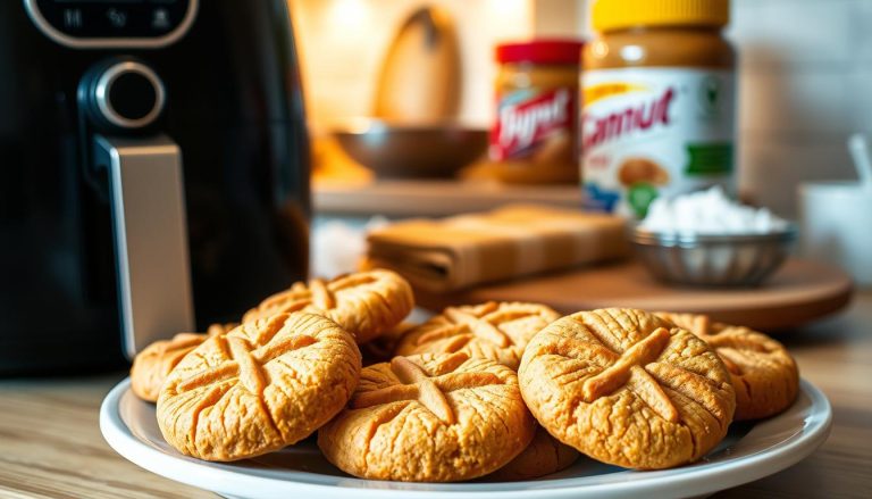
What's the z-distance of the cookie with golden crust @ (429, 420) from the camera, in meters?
0.492
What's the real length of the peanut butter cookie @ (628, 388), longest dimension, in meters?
0.072
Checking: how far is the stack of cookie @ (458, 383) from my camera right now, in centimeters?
51.4
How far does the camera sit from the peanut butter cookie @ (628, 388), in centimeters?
49.8
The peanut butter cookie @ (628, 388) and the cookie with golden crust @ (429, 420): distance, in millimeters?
67
